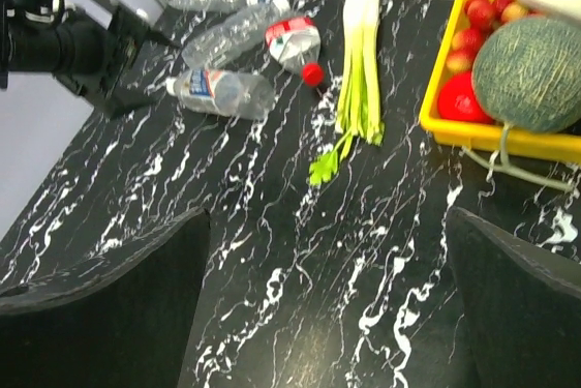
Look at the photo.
1. If the gripper fingers can only open to 1.4 in, is the bottle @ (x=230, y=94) narrow enough to fit between them? (Y/N)
N.
2. On the screen, to get to the bottle, which vertical direction does the white cap @ (x=280, y=1) need to take?
Down.
